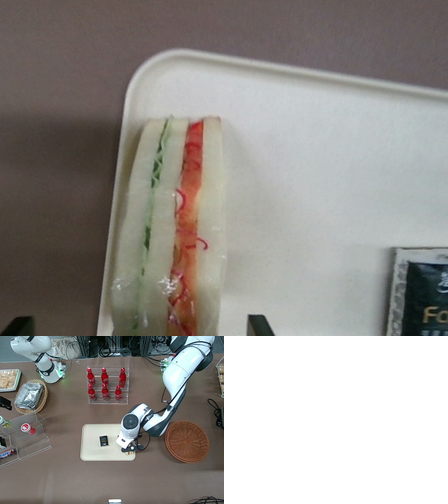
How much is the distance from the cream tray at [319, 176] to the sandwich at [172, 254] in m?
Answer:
0.126 m
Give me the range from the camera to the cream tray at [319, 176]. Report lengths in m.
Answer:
0.255 m
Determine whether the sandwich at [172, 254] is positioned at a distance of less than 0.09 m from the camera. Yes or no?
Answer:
no
